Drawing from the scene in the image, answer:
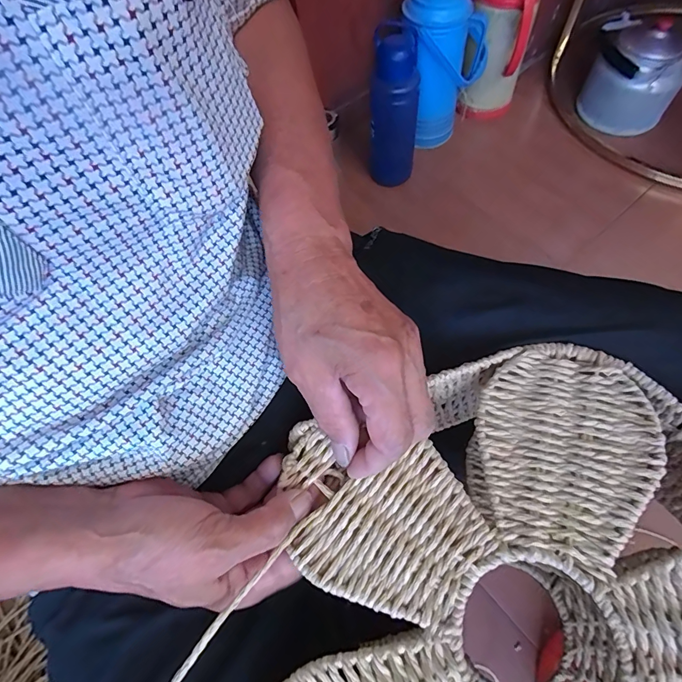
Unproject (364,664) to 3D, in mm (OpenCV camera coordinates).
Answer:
(14, 181, 223)

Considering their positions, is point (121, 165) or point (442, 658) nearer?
point (121, 165)

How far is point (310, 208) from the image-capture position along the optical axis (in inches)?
10.14

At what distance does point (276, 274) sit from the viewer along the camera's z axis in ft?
0.808

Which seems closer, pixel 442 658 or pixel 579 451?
pixel 442 658

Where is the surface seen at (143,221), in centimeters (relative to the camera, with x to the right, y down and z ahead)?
(-9.9, -6.0, 20.8)

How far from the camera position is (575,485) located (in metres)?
0.245

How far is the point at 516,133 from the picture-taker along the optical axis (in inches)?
43.07

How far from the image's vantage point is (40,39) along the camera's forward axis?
14.8 cm

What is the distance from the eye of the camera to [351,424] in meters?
0.253

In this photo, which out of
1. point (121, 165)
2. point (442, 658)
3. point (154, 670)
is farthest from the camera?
point (154, 670)

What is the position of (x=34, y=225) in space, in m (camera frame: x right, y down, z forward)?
(-0.130, -0.049, 0.178)

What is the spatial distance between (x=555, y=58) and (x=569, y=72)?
0.055 meters

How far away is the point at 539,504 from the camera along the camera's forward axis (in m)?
0.243

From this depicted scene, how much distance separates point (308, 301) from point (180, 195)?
8.5 centimetres

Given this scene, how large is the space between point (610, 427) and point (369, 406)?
0.166 meters

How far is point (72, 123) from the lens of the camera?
0.541 feet

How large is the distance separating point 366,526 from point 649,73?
1214 millimetres

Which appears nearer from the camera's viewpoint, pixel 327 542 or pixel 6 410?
pixel 6 410

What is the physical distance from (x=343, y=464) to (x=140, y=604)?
6.16 inches

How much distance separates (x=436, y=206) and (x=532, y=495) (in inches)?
35.48

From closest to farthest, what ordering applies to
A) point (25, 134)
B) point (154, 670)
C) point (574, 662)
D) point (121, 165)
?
point (25, 134) < point (121, 165) < point (154, 670) < point (574, 662)

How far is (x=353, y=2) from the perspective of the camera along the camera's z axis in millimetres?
888
